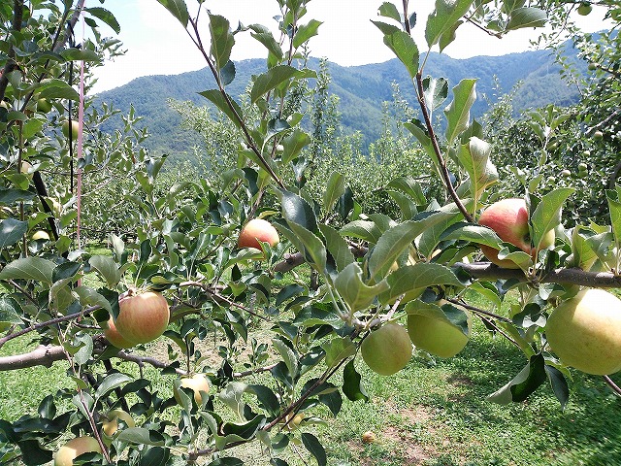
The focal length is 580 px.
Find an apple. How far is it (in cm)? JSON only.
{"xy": [510, 229], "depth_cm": 72.8}
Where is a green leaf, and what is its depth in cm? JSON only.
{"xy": [416, 281], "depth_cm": 57.1}
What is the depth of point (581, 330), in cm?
68.4
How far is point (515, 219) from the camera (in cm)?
73.0
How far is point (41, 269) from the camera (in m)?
0.778
